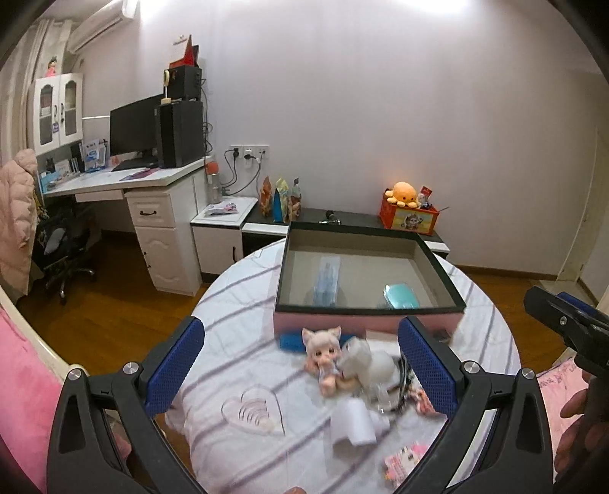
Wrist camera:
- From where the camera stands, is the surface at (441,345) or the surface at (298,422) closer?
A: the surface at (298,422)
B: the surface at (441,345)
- B
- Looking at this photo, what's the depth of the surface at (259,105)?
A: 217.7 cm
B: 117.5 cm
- B
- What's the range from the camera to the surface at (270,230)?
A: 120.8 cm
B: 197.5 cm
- A
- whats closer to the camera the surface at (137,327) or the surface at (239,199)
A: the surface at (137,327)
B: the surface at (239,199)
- A
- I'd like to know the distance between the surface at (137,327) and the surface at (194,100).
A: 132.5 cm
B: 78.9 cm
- A
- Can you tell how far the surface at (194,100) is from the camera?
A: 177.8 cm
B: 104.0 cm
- B
